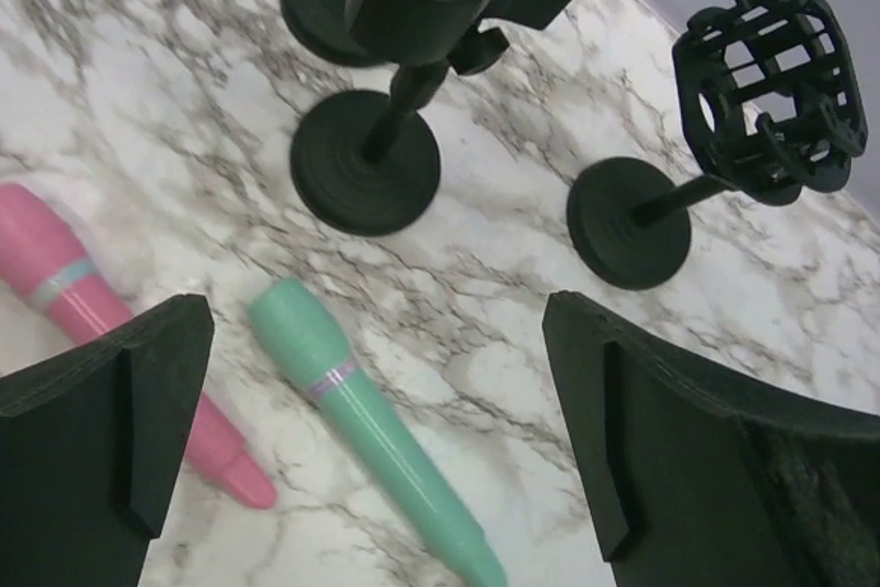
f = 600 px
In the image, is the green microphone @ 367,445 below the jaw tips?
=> Yes.
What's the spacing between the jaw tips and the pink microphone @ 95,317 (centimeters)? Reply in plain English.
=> The distance from the fingertips to the pink microphone @ 95,317 is 23.8 centimeters.
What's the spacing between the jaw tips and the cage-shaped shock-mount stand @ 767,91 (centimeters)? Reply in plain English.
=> The distance from the fingertips to the cage-shaped shock-mount stand @ 767,91 is 25.9 centimeters.
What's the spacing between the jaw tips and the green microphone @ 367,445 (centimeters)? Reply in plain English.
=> The distance from the fingertips to the green microphone @ 367,445 is 22.9 centimeters.
